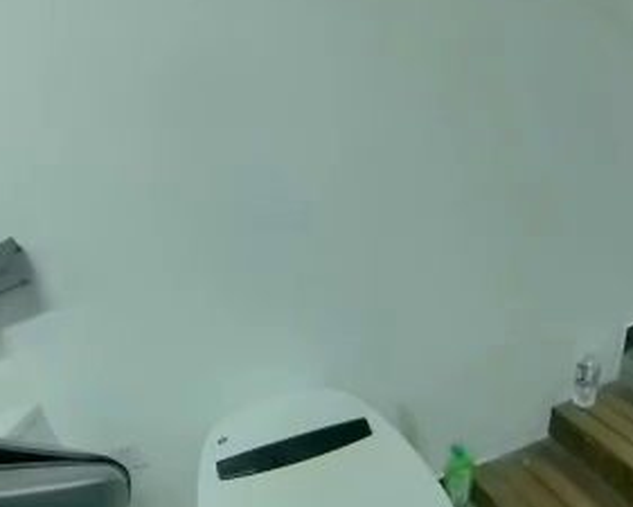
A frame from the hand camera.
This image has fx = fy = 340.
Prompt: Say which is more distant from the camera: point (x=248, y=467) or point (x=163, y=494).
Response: point (x=163, y=494)

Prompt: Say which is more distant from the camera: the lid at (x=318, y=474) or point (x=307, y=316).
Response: point (x=307, y=316)

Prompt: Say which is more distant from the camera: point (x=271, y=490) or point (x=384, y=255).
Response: point (x=384, y=255)

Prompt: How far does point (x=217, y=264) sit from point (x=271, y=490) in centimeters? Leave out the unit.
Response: 46.6

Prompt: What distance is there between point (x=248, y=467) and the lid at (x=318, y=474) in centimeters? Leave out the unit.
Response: 12.6

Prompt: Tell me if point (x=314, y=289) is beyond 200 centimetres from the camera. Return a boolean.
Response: False

